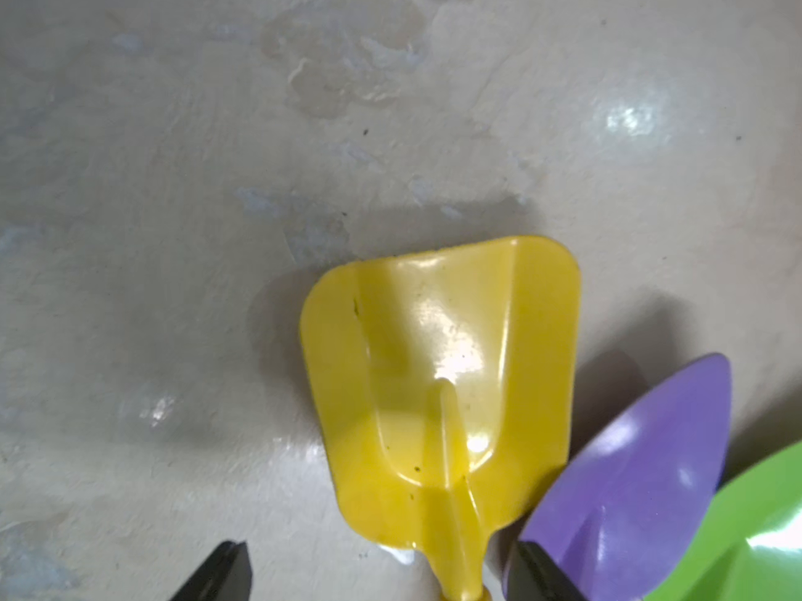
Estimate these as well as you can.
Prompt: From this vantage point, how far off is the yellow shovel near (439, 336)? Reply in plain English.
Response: The camera is 11.5 cm from the yellow shovel near (439, 336).

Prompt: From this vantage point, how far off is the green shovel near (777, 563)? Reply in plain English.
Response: The camera is 15.7 cm from the green shovel near (777, 563).

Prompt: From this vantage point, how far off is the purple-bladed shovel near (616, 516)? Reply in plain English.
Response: The camera is 14.2 cm from the purple-bladed shovel near (616, 516).

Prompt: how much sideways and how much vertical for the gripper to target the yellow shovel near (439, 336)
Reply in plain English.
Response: It needs 1.6 cm to the right and 3.4 cm up.

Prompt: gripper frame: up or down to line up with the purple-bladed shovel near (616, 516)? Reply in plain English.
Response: In the gripper's frame, pointing straight at the purple-bladed shovel near (616, 516) requires the gripper to move down.

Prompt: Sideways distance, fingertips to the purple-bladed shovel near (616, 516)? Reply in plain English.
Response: Around 8.1 cm to the right.

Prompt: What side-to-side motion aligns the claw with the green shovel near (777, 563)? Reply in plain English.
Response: 15.0 cm to the right.

